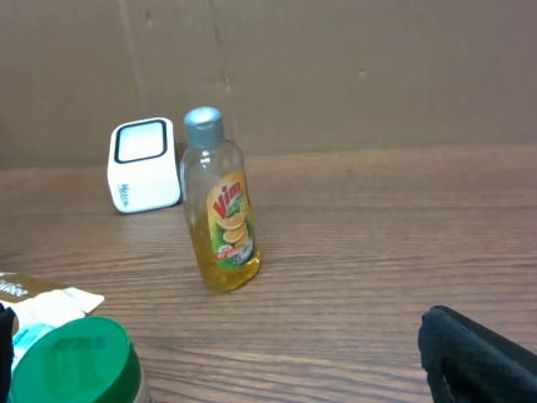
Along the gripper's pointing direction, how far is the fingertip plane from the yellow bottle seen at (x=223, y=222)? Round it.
It's 22 centimetres.
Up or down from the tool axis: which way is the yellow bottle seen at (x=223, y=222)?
Move the gripper down.
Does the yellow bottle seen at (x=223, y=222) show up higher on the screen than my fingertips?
Yes.
